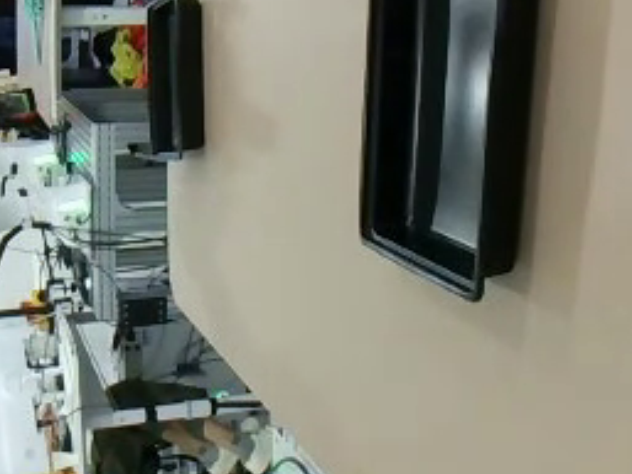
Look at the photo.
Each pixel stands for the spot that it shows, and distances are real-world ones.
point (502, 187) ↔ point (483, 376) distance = 0.4 ft.
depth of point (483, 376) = 1.6 ft.
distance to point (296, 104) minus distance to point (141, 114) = -6.5 ft.
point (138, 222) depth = 8.6 ft.
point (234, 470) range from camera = 10.6 ft.
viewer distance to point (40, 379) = 8.9 ft.
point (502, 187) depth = 1.4 ft.
